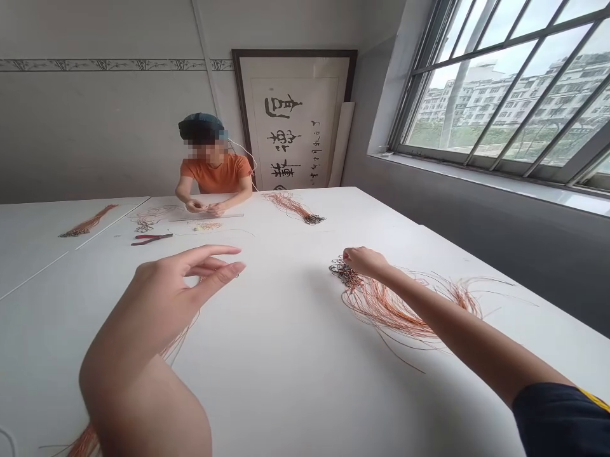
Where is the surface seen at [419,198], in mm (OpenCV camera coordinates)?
(743, -266, 1401)

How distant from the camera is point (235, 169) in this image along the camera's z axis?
1.041 m

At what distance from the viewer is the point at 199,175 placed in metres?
1.047

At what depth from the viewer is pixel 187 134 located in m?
0.821

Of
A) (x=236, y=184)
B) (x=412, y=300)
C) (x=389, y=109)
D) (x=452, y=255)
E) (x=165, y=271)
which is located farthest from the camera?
(x=389, y=109)

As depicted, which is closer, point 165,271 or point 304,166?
point 165,271

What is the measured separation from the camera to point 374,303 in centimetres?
45.7

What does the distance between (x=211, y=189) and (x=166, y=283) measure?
1.086 m

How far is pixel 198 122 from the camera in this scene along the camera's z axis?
31.59 inches

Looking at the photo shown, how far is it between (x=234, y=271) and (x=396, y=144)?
171.0 cm

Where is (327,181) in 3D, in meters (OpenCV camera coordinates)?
(0.225, -0.655, 2.133)

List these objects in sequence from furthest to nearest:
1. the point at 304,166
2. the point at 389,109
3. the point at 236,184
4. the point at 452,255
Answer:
the point at 304,166 > the point at 389,109 > the point at 236,184 > the point at 452,255

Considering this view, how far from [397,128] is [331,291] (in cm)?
156.0

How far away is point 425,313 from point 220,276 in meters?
0.333

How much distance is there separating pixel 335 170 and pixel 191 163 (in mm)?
1410

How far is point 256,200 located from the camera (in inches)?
39.58

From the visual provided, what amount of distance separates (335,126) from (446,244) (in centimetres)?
158.5

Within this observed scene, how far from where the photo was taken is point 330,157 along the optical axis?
1.923 meters

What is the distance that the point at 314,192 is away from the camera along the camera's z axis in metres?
1.173

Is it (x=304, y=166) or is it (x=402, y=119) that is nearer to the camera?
(x=402, y=119)

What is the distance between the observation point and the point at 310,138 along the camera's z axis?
1.765 metres

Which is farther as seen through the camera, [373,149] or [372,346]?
[373,149]

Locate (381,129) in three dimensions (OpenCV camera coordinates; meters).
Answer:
(0.519, -0.901, 1.439)
